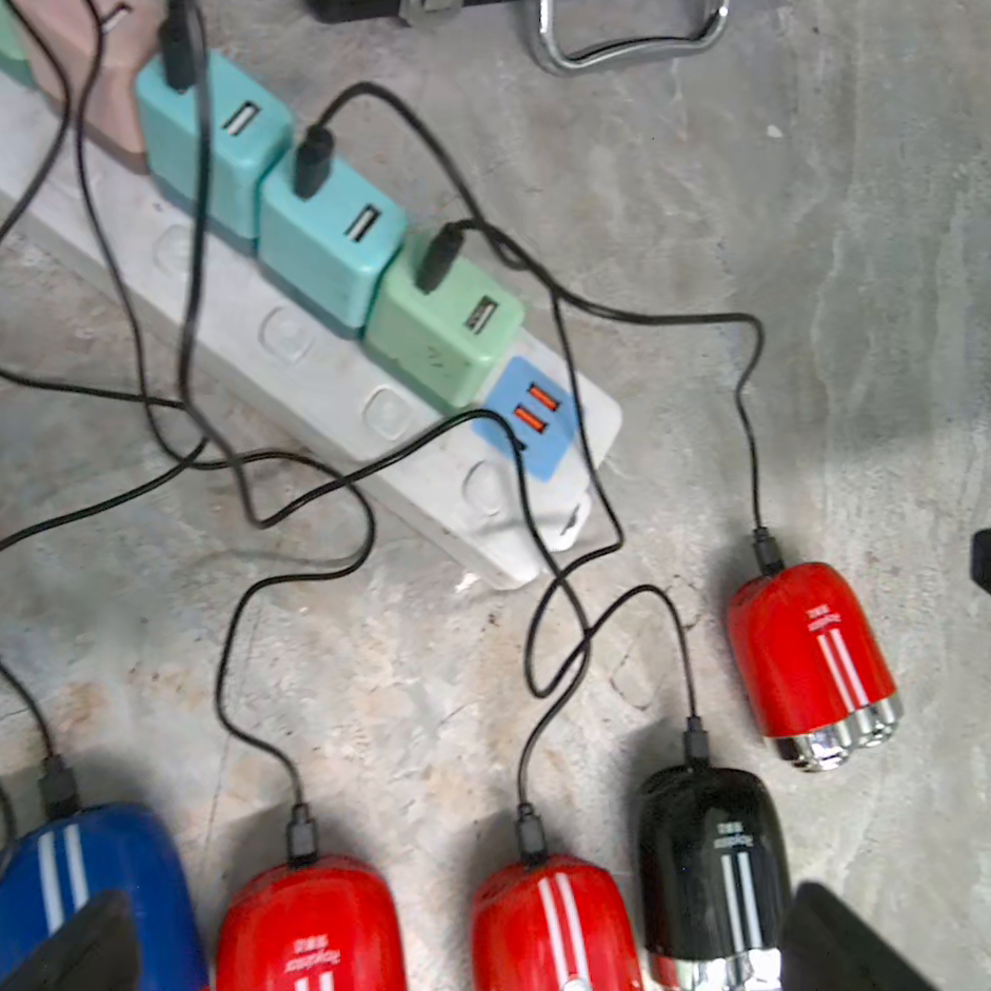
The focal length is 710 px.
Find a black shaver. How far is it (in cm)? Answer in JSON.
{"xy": [716, 871], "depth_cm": 23.9}
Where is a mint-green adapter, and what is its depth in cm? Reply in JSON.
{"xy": [448, 323], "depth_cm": 20.8}
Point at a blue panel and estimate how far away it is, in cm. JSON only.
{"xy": [527, 418], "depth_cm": 25.9}
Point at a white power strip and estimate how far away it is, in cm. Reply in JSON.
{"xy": [295, 344], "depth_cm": 23.9}
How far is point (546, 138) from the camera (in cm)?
32.0
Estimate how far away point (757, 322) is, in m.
0.331
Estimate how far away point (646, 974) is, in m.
0.257
